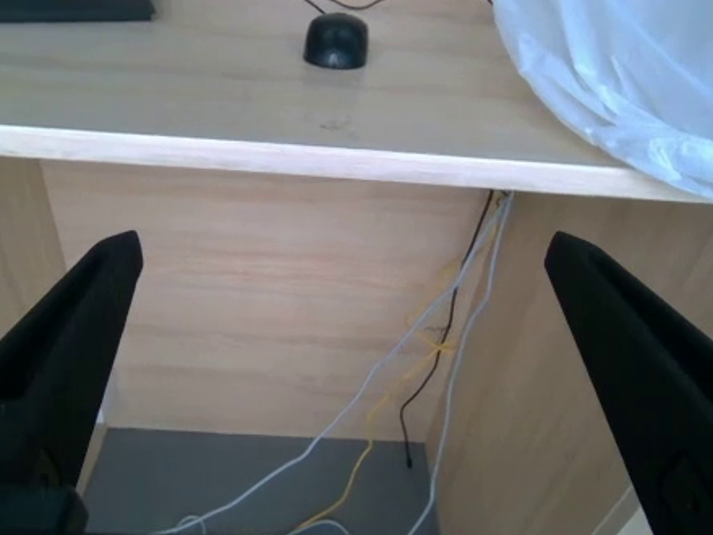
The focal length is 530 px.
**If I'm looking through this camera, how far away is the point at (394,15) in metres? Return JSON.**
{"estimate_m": 0.537}

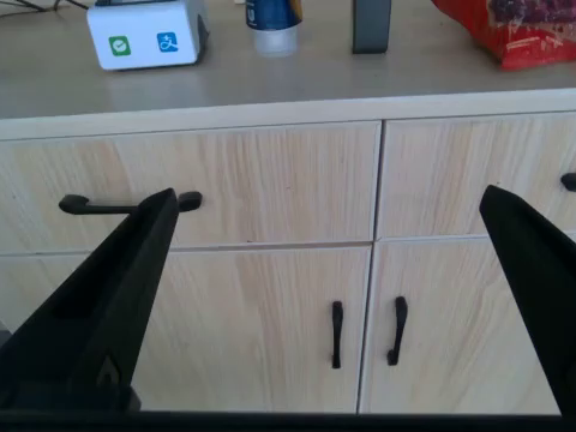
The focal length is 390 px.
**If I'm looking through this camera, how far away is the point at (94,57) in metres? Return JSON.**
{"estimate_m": 0.404}

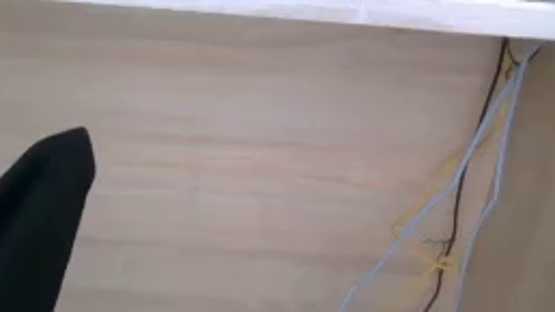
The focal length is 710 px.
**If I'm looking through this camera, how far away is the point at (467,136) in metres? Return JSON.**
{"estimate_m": 0.862}

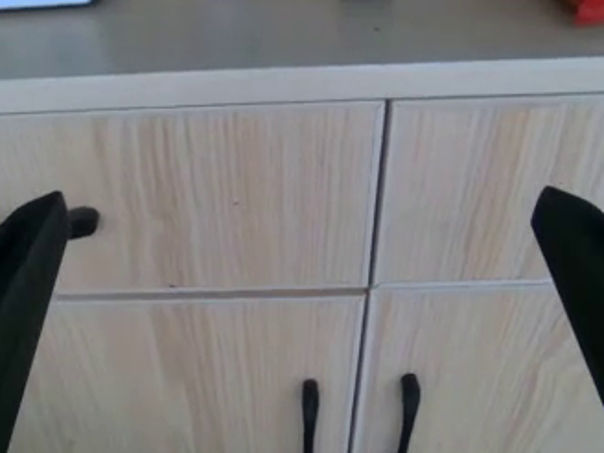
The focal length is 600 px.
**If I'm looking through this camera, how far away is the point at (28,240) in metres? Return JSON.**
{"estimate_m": 0.102}

